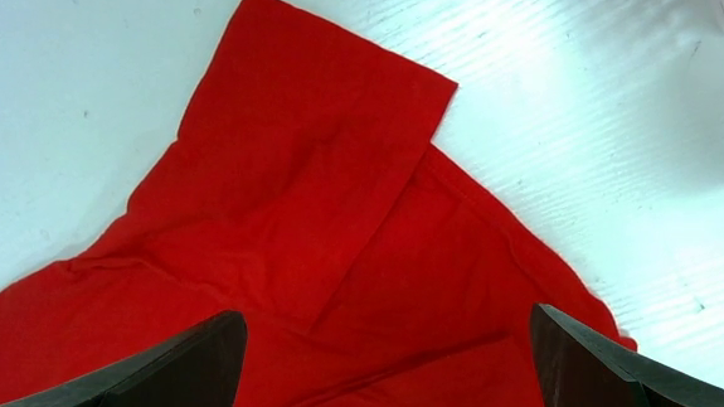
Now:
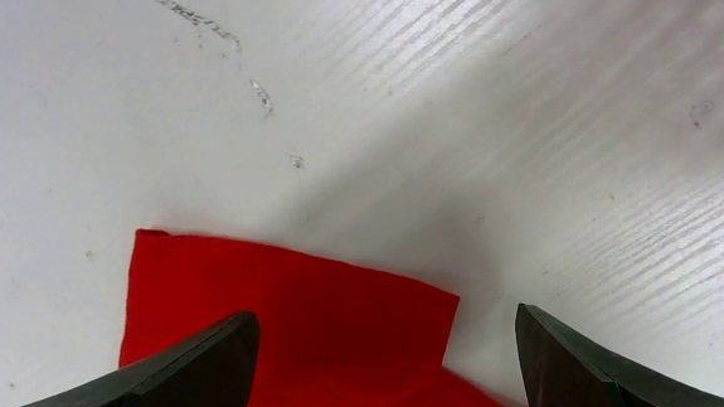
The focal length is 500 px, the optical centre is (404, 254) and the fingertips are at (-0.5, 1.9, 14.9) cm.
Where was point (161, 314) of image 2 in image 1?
[242, 60]
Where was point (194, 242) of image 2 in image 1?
[286, 9]
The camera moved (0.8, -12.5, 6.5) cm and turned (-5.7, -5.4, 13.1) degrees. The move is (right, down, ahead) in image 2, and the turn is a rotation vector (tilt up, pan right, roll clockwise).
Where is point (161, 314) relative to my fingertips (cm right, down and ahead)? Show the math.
Same point in image 1: (242, 60)
Lens distortion: small
Corrected for the turn = (242, 60) rotated by (5.7, 5.4, -13.1) degrees = (242, 45)
Disparity in y = 45 − 314 = -269 px
Pixels from centre = 45 − 254 = -209 px
Depth = (focal length × move down − pixels from centre × move ahead) / disparity = (500 × (-12.5) − (-209) × 6.5) / (-269) = (-6250 − (-1358.5)) / (-269) = -4891.5 / (-269) = 18.2 cm
Right of the camera = (x − centre x) × depth / focal length = (161 − 404) × 18.2 / 500 = -8.8 cm
Down from the camera = (y − centre y) × depth / focal length = (314 − 254) × 18.2 / 500 = 2.2 cm
Offset = (right, down, depth) − fingertips = (-8.8, 2.2, 18.2) − (-0.5, 1.9, 14.9) = (-8.3, 0.3, 3.3) cm
Is that point where the fingertips would close? no
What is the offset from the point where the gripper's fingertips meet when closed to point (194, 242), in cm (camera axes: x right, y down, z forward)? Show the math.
Same point in image 1: (286, 9)
Lens distortion: small
Corrected for the turn = (286, 9) rotated by (5.7, 5.4, -13.1) degrees = (270, -19)
Disparity in y = -19 − 242 = -261 px
Pixels from centre = -19 − 254 = -273 px
Depth = (focal length × move down − pixels from centre × move ahead) / disparity = (500 × (-12.5) − (-273) × 6.5) / (-261) = (-6250 − (-1774.5)) / (-261) = -4475.5 / (-261) = 17.1 cm
Right of the camera = (x − centre x) × depth / focal length = (194 − 404) × 17.1 / 500 = -7.2 cm
Down from the camera = (y − centre y) × depth / focal length = (242 − 254) × 17.1 / 500 = -0.4 cm
Offset = (right, down, depth) − fingertips = (-7.2, -0.4, 17.1) − (-0.5, 1.9, 14.9) = (-6.7, -2.3, 2.2) cm
Is that point where the fingertips would close? no
